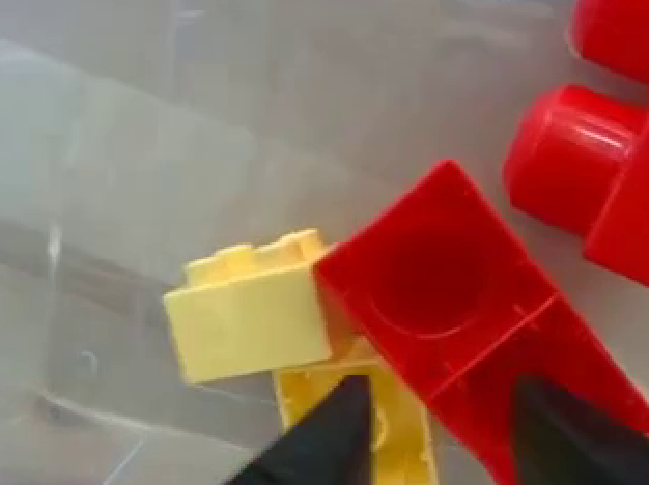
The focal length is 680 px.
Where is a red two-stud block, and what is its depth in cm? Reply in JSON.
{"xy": [442, 289], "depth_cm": 12.3}
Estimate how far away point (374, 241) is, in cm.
12.2
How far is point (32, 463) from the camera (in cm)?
19.1
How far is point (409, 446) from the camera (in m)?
0.147
